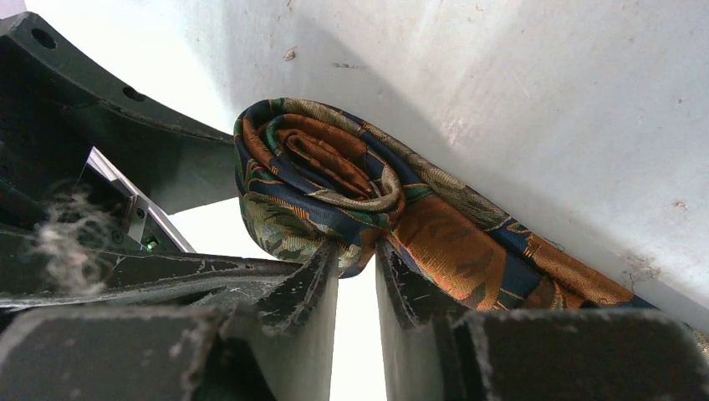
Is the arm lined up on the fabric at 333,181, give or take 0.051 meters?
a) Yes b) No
a
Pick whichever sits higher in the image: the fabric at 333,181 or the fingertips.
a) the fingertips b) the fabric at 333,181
b
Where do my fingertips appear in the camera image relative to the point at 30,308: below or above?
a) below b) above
b
